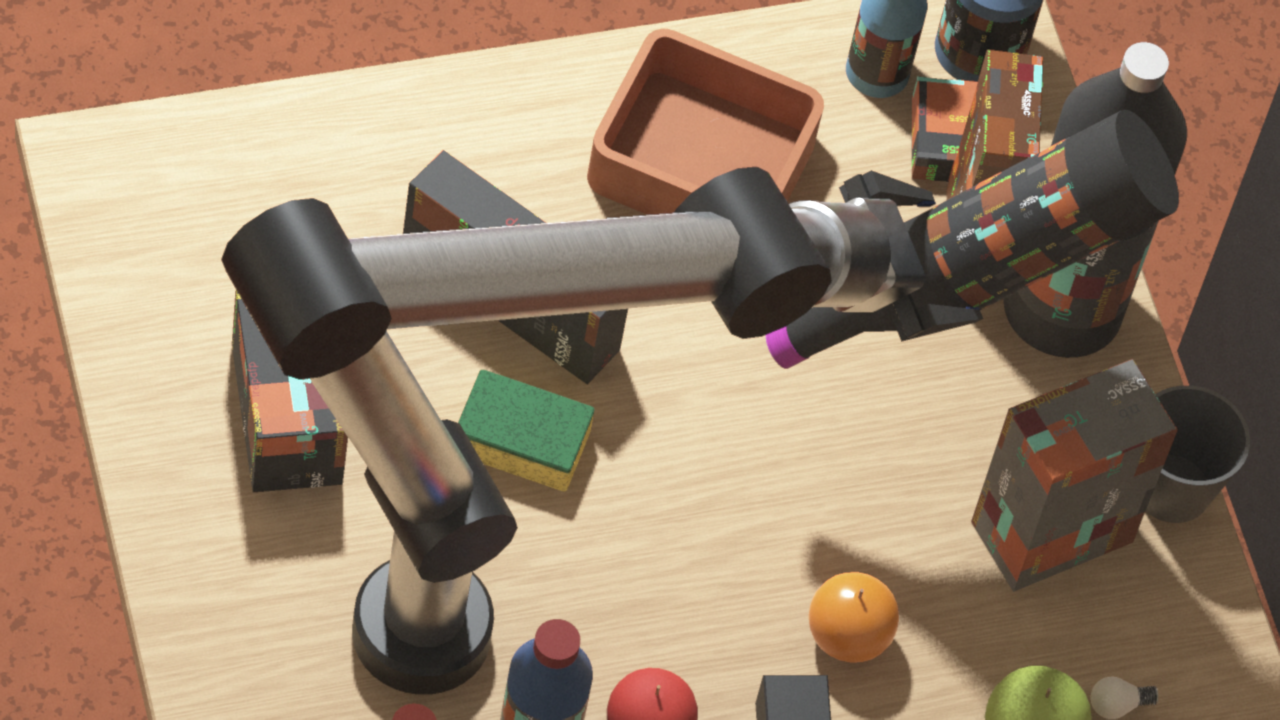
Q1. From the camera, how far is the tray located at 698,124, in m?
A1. 3.62 metres

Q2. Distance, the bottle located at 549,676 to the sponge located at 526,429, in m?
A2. 0.27 metres

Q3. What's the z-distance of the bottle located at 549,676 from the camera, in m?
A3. 3.22 metres

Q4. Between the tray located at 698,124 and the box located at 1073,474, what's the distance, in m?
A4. 0.46 metres

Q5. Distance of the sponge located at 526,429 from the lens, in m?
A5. 3.43 metres

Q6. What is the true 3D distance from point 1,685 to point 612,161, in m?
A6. 0.83 metres

